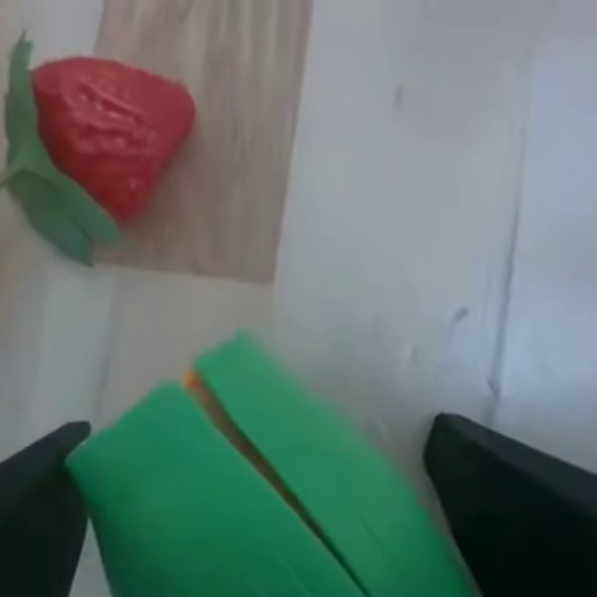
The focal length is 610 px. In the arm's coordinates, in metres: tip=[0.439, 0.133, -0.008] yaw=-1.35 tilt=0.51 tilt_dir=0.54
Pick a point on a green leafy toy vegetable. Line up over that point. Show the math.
Green leafy toy vegetable: pixel (252, 503)
Going straight down, the gripper lands at: (267, 441)
Offset right in the picture ≈ 0.001 m
Offset up in the picture ≈ -0.006 m
Picture right, in the arm's axes = (cos(yaw), sin(yaw)) = (cos(-1.35), sin(-1.35)) = (0.219, -0.976)
Picture up, in the arm's axes = (-sin(yaw), cos(yaw)) = (0.976, 0.219)
Move = offset right × picture right + offset up × picture up = 0.001 × (0.219, -0.976) + (-0.006) × (0.976, 0.219) = (-0.006, -0.002) m
Target = tip + move = (0.439, 0.133) + (-0.006, -0.002) = (0.433, 0.131) m
Distance to move = √((-0.006)² + (-0.002)²) = 0.006 m
Lined up before the move (within 0.02 m)? 0.006 < 0.02, so yes
